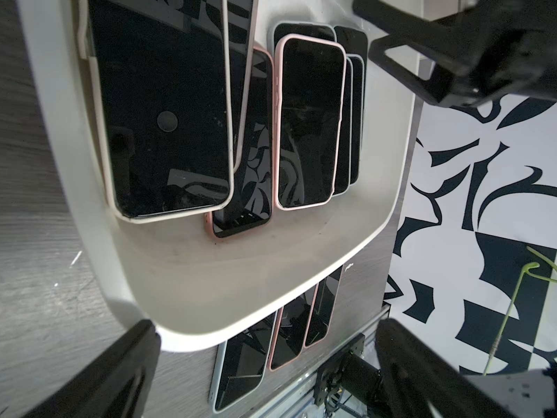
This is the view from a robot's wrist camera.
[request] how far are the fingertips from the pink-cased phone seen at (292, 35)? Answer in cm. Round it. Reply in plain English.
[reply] Right now, the pink-cased phone seen at (292, 35) is 22 cm from the gripper tips.
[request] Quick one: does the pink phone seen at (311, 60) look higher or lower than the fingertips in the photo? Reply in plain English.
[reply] In the photo, the pink phone seen at (311, 60) appears higher than the fingertips.
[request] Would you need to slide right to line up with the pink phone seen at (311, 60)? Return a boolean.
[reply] True
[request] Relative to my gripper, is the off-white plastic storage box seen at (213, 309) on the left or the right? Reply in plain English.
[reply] Aligning the TCP with the off-white plastic storage box seen at (213, 309) requires a shift to the left.
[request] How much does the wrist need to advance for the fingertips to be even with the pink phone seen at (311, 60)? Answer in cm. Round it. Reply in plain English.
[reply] Projected onto the approach axis, the distance from the fingertips to the pink phone seen at (311, 60) comes to 19 cm.
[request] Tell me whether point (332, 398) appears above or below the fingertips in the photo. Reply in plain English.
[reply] In the photo, point (332, 398) is below the fingertips.
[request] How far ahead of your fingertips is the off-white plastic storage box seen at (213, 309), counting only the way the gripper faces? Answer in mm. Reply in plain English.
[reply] The approach depth from the fingertips to the off-white plastic storage box seen at (213, 309) is about 34 mm.
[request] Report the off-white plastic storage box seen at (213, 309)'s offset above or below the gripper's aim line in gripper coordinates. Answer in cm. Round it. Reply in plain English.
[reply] In gripper coordinates, the vertical correction needed to align with the off-white plastic storage box seen at (213, 309) is 3 cm down.
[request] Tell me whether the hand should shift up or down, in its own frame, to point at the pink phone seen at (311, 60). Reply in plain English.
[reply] In the end effector's frame, pointing straight at the pink phone seen at (311, 60) requires the gripper to move up.
